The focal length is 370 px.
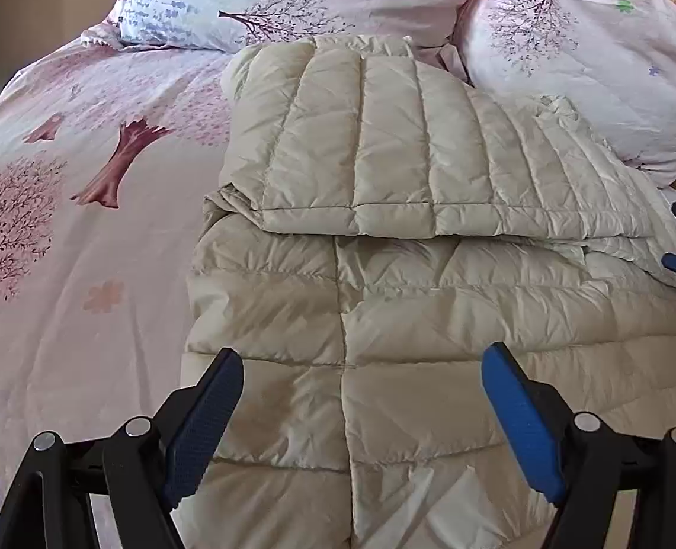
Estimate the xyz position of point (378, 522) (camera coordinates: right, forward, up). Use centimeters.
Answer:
(1.4, 11.4, -9.3)

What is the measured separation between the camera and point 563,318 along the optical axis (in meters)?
0.193

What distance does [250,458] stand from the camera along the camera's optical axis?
12.1cm

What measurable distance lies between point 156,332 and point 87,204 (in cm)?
10.6

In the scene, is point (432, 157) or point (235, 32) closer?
point (432, 157)

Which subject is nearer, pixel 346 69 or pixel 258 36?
pixel 346 69

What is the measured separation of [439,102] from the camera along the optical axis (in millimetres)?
232

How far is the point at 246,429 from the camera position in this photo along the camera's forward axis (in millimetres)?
127

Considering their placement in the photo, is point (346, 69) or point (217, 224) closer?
point (217, 224)

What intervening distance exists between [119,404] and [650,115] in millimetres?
654

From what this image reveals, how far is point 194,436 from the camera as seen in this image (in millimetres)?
79

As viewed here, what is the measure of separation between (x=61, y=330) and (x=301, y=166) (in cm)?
15.5

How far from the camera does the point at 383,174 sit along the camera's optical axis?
19.6 cm

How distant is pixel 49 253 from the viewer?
164mm

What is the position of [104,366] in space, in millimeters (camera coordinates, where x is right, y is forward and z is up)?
(-110, 142, -44)

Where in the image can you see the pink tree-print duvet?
(39, 236)

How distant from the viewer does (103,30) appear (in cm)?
30.0

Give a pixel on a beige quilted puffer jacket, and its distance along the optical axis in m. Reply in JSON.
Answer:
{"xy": [400, 295], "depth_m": 0.183}

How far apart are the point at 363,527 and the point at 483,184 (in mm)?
198
